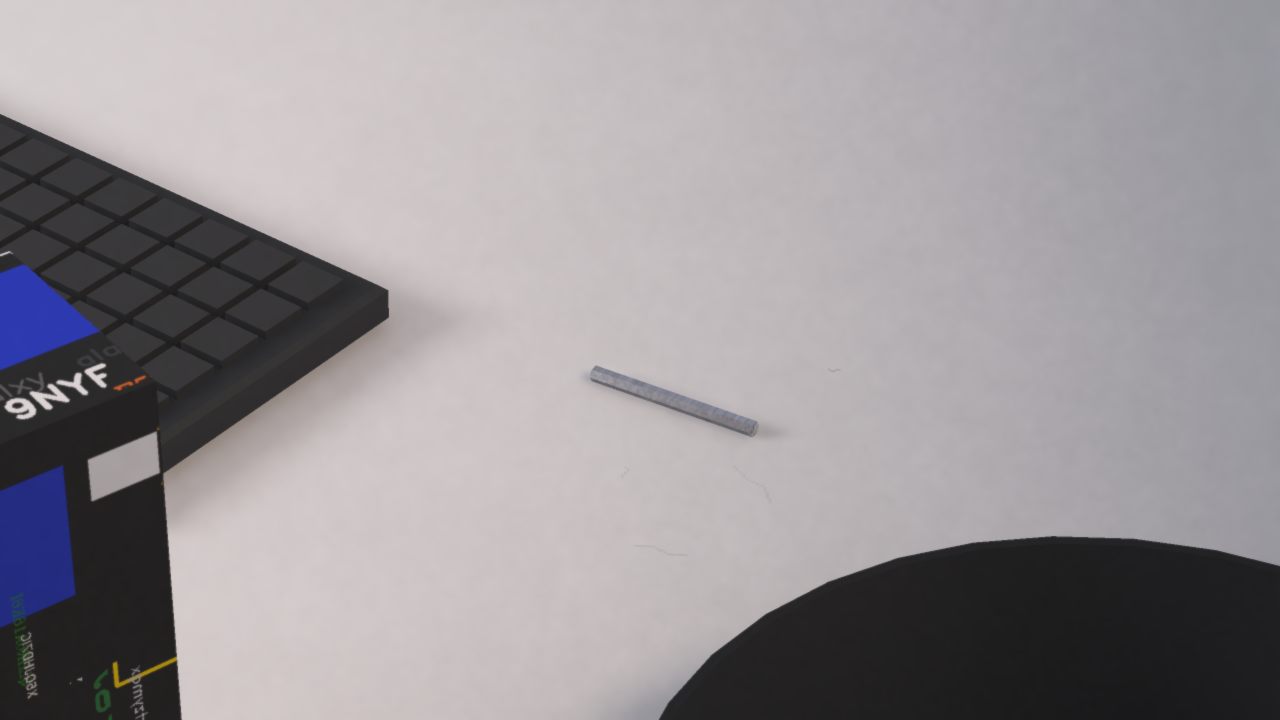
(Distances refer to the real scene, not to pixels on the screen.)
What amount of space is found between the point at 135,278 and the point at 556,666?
0.661ft

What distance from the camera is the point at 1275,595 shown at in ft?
2.641

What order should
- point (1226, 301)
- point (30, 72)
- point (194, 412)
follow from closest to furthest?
point (194, 412) → point (1226, 301) → point (30, 72)

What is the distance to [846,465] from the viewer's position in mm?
911

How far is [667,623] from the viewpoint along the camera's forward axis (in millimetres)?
851

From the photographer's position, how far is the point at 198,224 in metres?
0.978

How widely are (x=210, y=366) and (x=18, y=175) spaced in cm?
12.7

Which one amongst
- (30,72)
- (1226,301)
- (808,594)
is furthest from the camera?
(30,72)

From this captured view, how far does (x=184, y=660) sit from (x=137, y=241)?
0.584 feet

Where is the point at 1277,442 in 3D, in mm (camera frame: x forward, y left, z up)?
(926, -186, -24)

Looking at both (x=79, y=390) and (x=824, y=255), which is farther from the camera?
(x=824, y=255)

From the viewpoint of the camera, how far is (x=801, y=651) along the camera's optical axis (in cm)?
78.8

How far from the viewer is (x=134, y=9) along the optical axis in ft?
3.665

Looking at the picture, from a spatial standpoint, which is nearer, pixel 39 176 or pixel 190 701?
pixel 190 701

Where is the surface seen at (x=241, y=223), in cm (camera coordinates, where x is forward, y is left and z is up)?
(98.1, 12.3, 4.2)

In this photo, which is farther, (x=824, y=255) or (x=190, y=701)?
(x=824, y=255)

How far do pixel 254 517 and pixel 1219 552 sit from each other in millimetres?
266

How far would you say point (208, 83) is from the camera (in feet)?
3.533

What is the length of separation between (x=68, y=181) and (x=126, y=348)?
0.095 metres

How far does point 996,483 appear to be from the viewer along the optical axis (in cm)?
90.6

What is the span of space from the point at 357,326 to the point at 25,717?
0.291 meters

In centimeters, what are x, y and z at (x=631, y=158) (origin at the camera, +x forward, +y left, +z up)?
(104.5, 0.3, 6.6)

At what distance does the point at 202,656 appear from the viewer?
0.835 m
